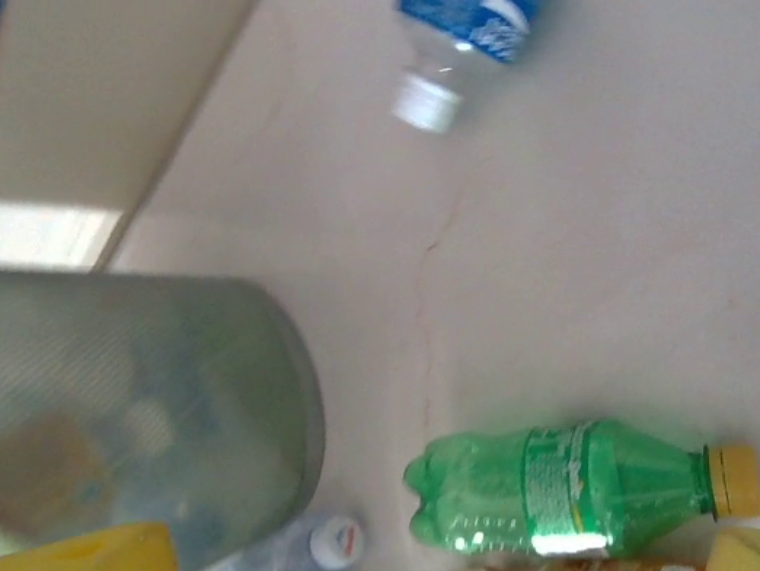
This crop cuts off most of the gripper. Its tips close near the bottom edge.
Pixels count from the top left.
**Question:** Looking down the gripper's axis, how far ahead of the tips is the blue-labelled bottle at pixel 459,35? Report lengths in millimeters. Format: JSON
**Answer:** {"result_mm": 224}

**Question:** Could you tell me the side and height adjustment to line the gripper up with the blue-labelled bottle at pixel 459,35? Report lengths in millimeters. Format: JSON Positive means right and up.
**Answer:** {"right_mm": 8, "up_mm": 83}

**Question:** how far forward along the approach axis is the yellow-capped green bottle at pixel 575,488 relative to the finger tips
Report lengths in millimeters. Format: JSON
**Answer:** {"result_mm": 122}

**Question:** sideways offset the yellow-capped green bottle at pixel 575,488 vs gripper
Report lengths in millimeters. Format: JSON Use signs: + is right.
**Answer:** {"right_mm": 58}

